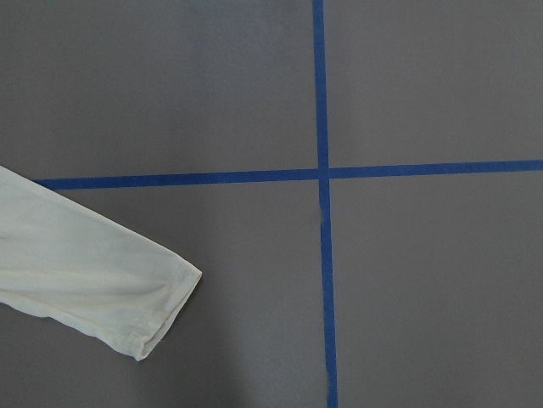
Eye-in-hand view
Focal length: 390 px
**Question:** distance camera the sleeve seen at (76,264)
A) 18.0 centimeters B) 4.7 centimeters C) 35.1 centimeters D) 9.2 centimeters
**Answer:** C

**Question:** what's the real distance the sleeve seen at (76,264) to the point at (266,43)
A) 65.5 centimeters B) 26.3 centimeters C) 41.5 centimeters
**Answer:** B

**Question:** How far from the camera would you say the point at (6,178) is?
A) 22.0 centimeters B) 34.9 centimeters
**Answer:** B

**Question:** Range to the point at (51,40)?
A) 35.2 centimeters B) 87.4 centimeters C) 55.5 centimeters D) 137.7 centimeters
**Answer:** A

**Question:** The point at (415,347) from the point at (6,178), distance?
A) 20.4 centimeters B) 40.1 centimeters
**Answer:** B

**Question:** I'd like the distance from the camera to the point at (266,43).
A) 35.8 centimeters B) 77.9 centimeters C) 52.8 centimeters
**Answer:** A

**Question:** Estimate the camera's range to the point at (206,64).
A) 104.7 centimeters B) 51.0 centimeters C) 35.6 centimeters D) 73.1 centimeters
**Answer:** C

